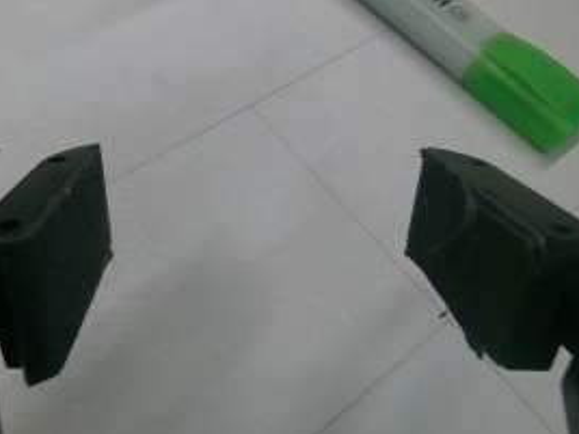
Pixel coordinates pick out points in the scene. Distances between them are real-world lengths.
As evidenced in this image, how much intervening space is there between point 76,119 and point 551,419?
162mm

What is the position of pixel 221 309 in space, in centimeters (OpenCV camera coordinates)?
(-1.9, 2.5, 12.6)

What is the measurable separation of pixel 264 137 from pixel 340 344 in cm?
7.1

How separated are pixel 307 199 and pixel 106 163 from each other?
64mm

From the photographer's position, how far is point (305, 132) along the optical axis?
0.524 feet

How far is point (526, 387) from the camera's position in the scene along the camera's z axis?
130mm

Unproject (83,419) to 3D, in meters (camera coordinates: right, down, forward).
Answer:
(-0.050, 0.049, 0.107)

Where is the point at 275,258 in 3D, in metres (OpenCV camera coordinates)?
(-0.004, 0.012, 0.136)

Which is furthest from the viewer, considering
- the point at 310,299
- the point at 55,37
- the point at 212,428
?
the point at 55,37

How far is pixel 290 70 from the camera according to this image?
172mm

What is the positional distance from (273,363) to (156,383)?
0.099ft

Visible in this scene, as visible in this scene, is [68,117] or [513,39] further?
[513,39]

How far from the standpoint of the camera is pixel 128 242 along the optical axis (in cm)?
13.1

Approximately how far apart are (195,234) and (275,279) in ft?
0.09

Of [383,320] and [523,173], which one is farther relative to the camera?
[523,173]

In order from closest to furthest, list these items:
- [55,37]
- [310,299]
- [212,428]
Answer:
1. [212,428]
2. [310,299]
3. [55,37]

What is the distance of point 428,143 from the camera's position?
164 millimetres

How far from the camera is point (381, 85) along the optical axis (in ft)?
0.57

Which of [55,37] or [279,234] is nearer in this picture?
[279,234]

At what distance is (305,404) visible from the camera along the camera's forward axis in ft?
0.39

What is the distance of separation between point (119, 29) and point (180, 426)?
14.1cm

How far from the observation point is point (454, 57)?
17.5 cm

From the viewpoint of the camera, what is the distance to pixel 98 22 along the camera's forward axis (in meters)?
0.17
